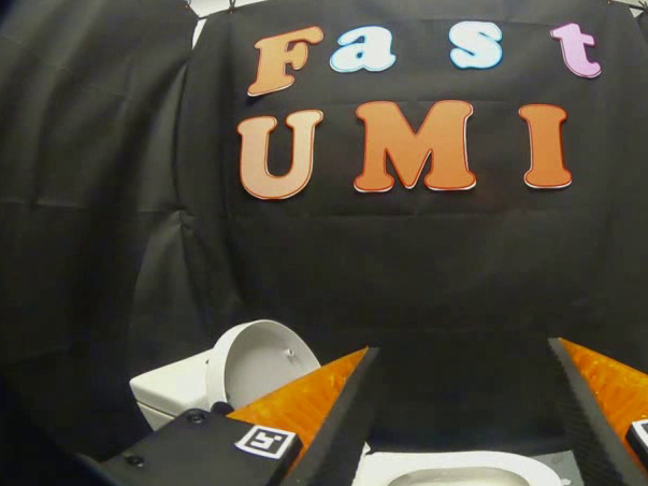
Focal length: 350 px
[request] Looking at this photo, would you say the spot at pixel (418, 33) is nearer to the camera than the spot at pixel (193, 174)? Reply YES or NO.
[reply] YES.
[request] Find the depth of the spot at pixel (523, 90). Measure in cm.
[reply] 91.5
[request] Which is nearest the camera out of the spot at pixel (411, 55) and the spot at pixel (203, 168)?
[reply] spot at pixel (411, 55)
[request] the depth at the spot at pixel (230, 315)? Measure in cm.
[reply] 128.4
